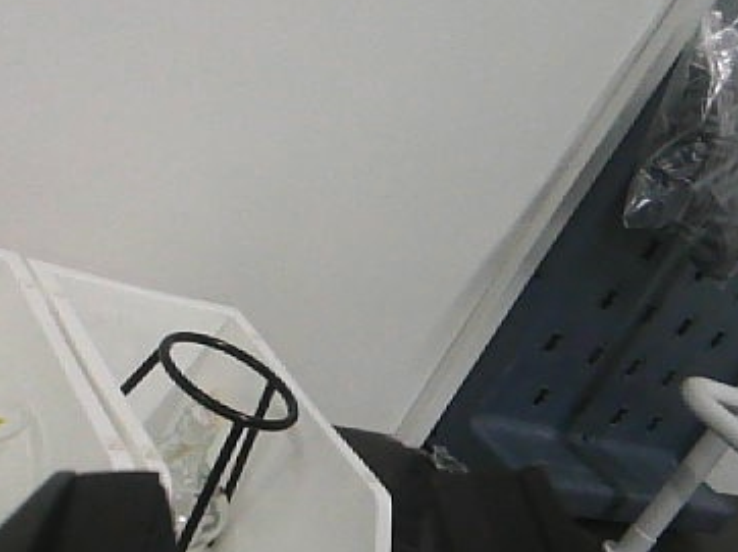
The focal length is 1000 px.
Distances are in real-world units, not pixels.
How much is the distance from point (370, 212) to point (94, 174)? 23 centimetres
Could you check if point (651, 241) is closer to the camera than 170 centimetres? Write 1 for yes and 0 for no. 1
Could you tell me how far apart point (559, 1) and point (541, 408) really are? 40 centimetres
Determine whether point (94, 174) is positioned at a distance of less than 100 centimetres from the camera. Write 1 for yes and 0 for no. 1
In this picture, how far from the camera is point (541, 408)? 98 centimetres
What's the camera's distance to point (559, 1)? 76 centimetres
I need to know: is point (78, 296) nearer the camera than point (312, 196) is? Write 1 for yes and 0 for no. 1
